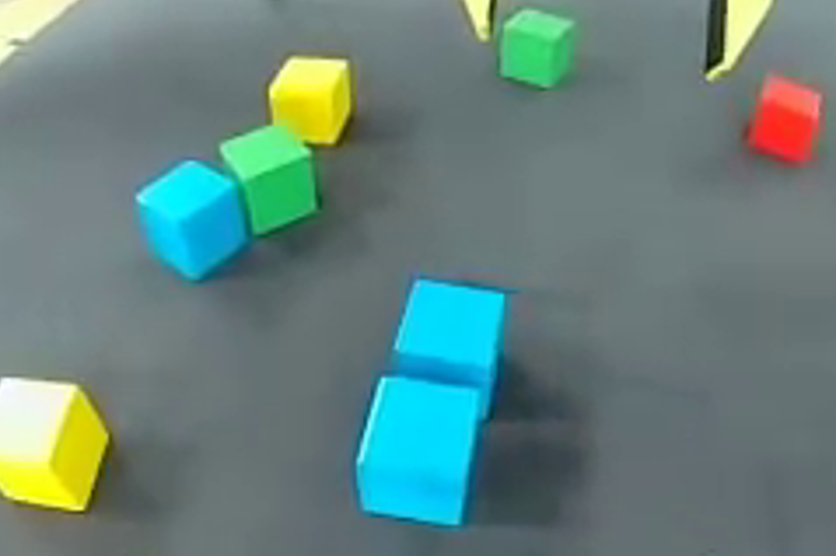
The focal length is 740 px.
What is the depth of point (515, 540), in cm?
21.0
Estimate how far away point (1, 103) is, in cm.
37.5
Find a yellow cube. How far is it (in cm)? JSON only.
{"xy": [40, 438], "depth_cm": 19.1}
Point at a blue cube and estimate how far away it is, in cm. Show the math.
Position in the image: (421, 435)
Edges: (406, 520), (429, 382)
Apparent size = sqrt((429 - 406)^2 + (520 - 382)^2) = 140 px
Actual size: about 4.1 cm
Distance from the camera = focal length * actual size / apparent size = 740 * 4.1 / 140 = 21.7 cm
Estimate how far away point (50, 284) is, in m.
0.27
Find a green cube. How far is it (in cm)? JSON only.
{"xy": [274, 173], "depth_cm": 28.0}
